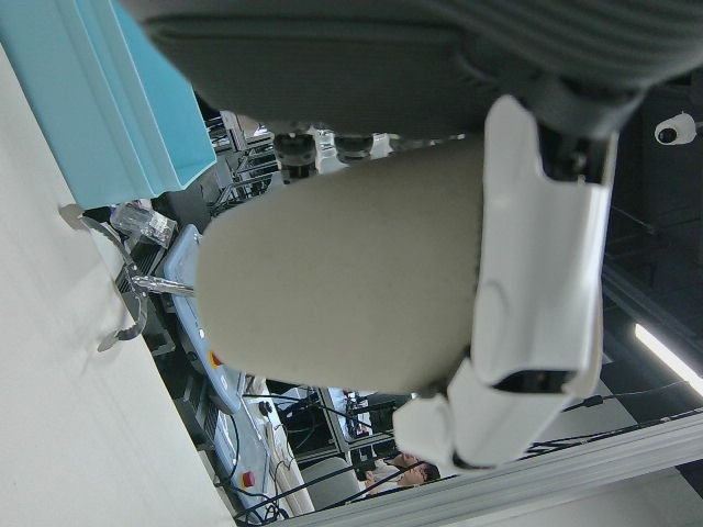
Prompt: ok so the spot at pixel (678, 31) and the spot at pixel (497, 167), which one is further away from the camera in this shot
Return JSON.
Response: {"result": "spot at pixel (497, 167)"}

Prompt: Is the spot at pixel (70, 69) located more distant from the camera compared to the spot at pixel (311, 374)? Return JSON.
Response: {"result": true}

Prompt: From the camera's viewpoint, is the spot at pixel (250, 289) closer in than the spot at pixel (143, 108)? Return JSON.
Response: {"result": true}

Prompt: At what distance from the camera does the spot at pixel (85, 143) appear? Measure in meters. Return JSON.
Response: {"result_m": 0.556}

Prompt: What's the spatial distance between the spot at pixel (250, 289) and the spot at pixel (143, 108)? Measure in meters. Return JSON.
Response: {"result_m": 0.506}

